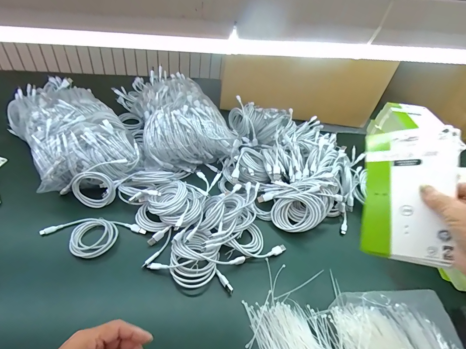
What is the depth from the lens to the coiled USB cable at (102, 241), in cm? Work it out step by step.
Edge pixels: (39, 233), (145, 231)
True size across the view ≈ 20.7 cm
Size in pixels = √((145 − 39)² + (233 − 231)²) = 106 px
Focal length ≈ 260 px
Depth = focal length × true size ÷ size in pixels = 260 × 20.7 ÷ 106 = 50.8 cm
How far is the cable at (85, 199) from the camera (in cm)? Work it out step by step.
Edge pixels: (61, 190), (116, 190)
True size across the view ≈ 11.9 cm
Size in pixels = 116 − 61 = 55 px
Depth = focal length × true size ÷ size in pixels = 260 × 11.9 ÷ 55 = 56.3 cm
